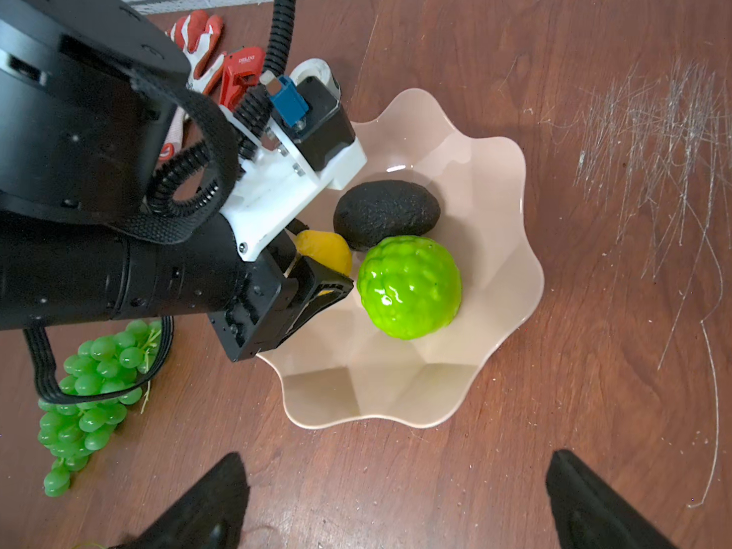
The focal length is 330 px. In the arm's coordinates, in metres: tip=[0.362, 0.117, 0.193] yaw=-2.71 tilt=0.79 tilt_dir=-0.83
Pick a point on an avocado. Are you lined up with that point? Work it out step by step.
Avocado: at (384, 208)
Going straight down, the gripper lands at: (462, 412)
Gap right in the picture ≈ -0.047 m
Gap up in the picture ≈ 0.146 m
Picture right, in the arm's axes = (cos(yaw), sin(yaw)) = (cos(-2.71), sin(-2.71)) = (-0.908, -0.418)
Picture up, in the arm's axes = (-sin(yaw), cos(yaw)) = (0.418, -0.908)
Move = gap right × picture right + gap up × picture up = -0.047 × (-0.908, -0.418) + 0.146 × (0.418, -0.908) = (0.104, -0.113) m
New position = tip + move = (0.362, 0.117) + (0.104, -0.113) = (0.466, 0.004) m
Length of the move = √(0.104² + (-0.113)²) = 0.154 m
Lined up (within 0.02 m)? 0.154 ≥ 0.02, so no
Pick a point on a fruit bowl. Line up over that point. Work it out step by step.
Fruit bowl: at (351, 374)
Going straight down, the gripper lands at: (462, 412)
Gap right in the picture ≈ -0.083 m
Gap up in the picture ≈ 0.027 m
Picture right, in the arm's axes = (cos(yaw), sin(yaw)) = (cos(-2.71), sin(-2.71)) = (-0.908, -0.418)
Picture up, in the arm's axes = (-sin(yaw), cos(yaw)) = (0.418, -0.908)
Move = gap right × picture right + gap up × picture up = -0.083 × (-0.908, -0.418) + 0.027 × (0.418, -0.908) = (0.087, 0.010) m
New position = tip + move = (0.362, 0.117) + (0.087, 0.010) = (0.449, 0.127) m
Length of the move = √(0.087² + 0.010²) = 0.088 m
Lined up to begin with (within 0.02 m)? 0.088 ≥ 0.02, so no
